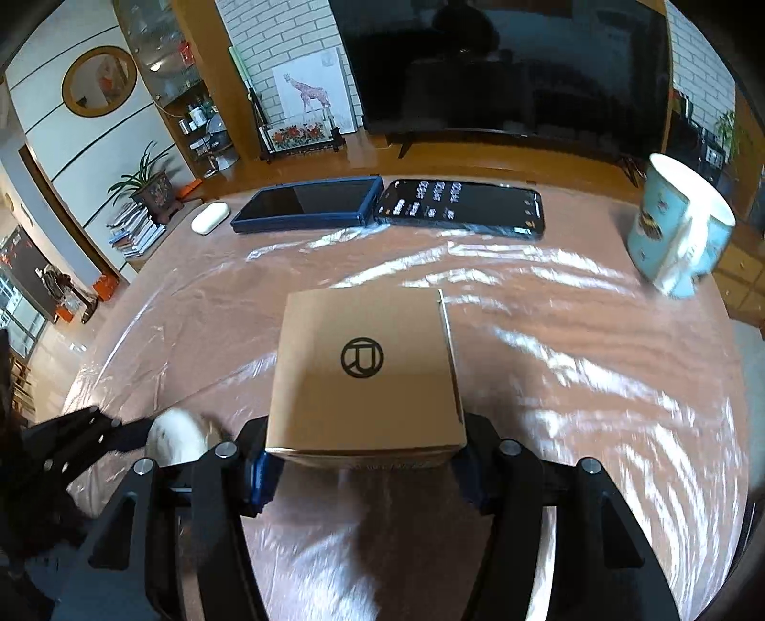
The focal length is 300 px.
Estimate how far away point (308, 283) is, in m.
0.22
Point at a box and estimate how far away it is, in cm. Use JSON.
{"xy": [365, 393], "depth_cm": 8.2}
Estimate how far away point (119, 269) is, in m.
1.24
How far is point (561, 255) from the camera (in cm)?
17.6
